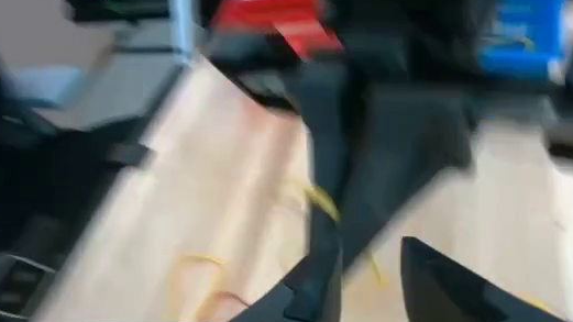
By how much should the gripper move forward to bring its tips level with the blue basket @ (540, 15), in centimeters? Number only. 29.9
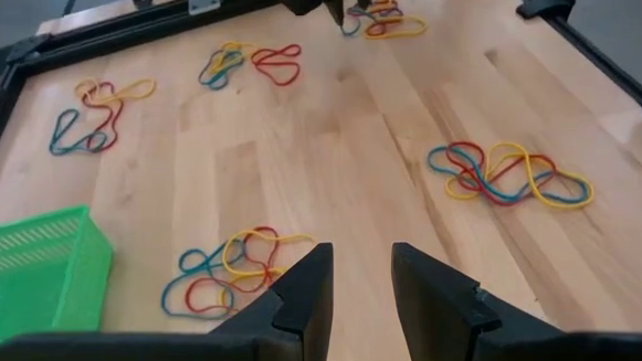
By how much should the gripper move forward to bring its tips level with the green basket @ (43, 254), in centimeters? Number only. 20.4
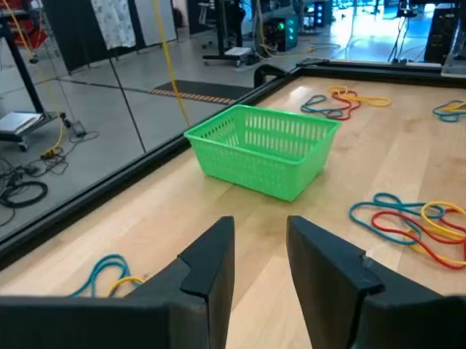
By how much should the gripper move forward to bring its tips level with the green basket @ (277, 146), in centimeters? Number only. 31.8
